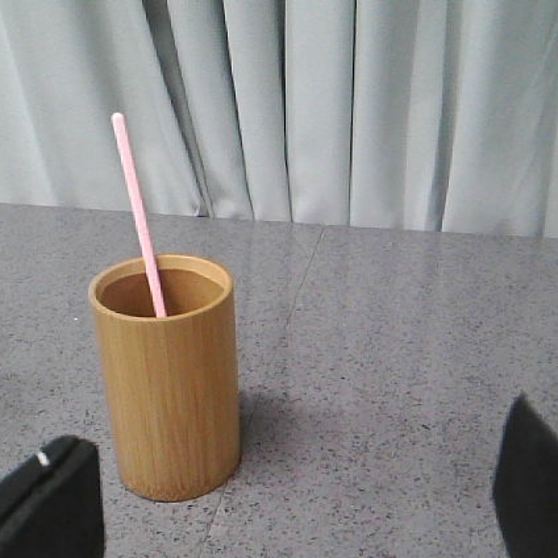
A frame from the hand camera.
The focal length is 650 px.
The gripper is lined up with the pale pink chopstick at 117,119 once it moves 0.103 m left and 0.036 m up.
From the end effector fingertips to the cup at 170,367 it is 0.242 m.
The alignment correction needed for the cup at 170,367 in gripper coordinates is 0.065 m left and 0.086 m down.
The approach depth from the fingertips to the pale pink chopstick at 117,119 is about 0.305 m.
